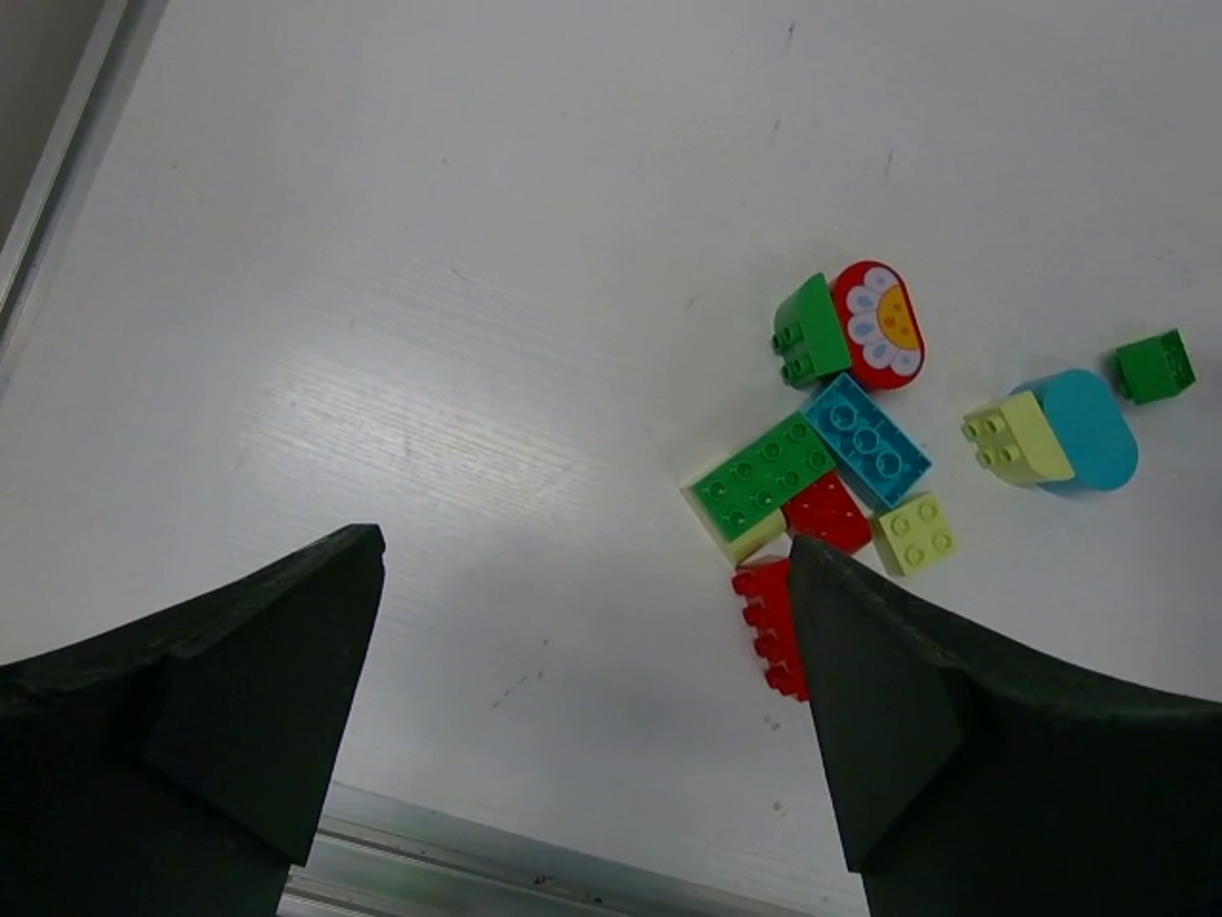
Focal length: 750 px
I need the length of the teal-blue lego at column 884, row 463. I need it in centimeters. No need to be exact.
7 centimeters
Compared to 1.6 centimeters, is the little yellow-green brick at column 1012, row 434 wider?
yes
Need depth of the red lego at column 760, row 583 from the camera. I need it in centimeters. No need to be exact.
34 centimeters
